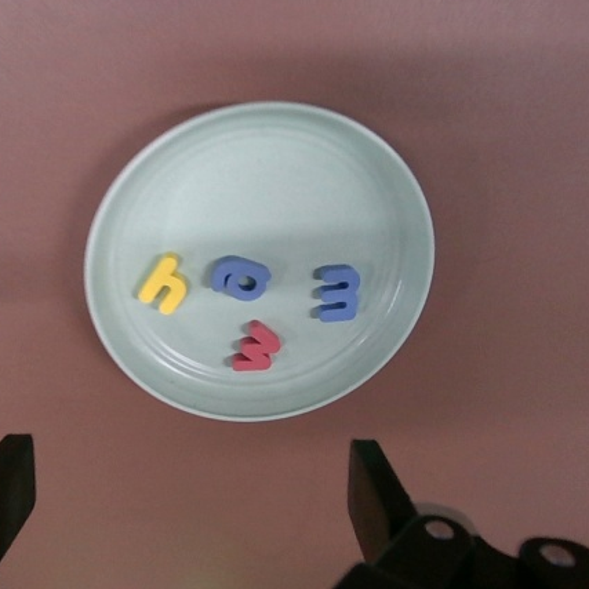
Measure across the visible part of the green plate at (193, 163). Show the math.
Real size ≈ 19.7 cm
Edge pixels: (84, 262), (433, 262)
Size in pixels = 433 - 84 = 349 px
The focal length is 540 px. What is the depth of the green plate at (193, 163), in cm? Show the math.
Distance from the camera = focal length × real size / size in pixels = 540 × 19.7 / 349 = 30.5 cm
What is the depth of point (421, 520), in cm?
10.9
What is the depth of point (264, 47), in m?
0.279
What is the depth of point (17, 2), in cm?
25.9
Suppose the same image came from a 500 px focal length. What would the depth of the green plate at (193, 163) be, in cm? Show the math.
Distance from the camera = focal length × real size / size in pixels = 500 × 19.7 / 349 = 28.2 cm
